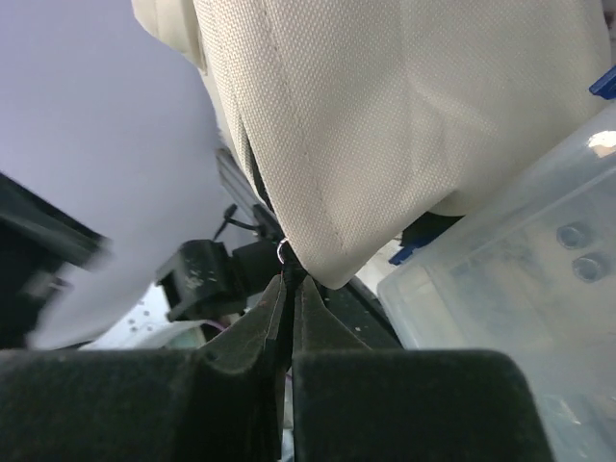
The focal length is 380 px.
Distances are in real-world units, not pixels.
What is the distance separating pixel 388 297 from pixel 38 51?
0.57 meters

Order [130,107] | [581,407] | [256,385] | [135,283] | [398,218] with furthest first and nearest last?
[135,283] → [130,107] → [581,407] → [398,218] → [256,385]

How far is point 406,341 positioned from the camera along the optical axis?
0.20 metres

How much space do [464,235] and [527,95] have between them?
0.214 ft

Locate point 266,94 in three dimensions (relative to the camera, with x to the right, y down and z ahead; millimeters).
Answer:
(-11, -35, 95)

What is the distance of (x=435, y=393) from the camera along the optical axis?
0.03 metres

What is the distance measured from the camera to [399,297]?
196mm

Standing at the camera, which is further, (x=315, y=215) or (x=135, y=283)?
(x=135, y=283)

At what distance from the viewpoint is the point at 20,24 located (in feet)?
1.56

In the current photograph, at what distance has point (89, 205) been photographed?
2.032ft

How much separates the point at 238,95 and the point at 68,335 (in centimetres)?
80.5

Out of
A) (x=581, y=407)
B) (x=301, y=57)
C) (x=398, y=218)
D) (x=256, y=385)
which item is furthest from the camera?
(x=581, y=407)

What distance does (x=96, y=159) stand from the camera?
0.59 meters

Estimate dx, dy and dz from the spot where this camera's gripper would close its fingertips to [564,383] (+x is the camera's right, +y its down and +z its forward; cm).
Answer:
(11.8, 4.7, 1.5)

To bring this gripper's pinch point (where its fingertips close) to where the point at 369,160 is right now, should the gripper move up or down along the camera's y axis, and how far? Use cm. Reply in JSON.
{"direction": "up", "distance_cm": 4.1}

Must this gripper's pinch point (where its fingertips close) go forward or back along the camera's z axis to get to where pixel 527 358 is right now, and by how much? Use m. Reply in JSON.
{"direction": "forward", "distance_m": 0.029}

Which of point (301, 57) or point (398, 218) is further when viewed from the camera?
point (398, 218)

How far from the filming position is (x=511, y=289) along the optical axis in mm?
175

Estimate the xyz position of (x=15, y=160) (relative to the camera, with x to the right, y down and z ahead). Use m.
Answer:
(-0.429, -0.107, 0.541)

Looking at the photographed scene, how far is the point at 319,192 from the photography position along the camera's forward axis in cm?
10.8

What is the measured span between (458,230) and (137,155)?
586mm

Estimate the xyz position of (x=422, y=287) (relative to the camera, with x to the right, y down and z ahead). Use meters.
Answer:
(0.055, 0.027, 0.188)

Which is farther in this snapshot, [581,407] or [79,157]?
[79,157]

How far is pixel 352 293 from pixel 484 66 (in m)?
0.27

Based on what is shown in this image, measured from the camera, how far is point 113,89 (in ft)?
1.81

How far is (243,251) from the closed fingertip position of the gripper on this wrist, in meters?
0.31

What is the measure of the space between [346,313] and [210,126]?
1.407 ft
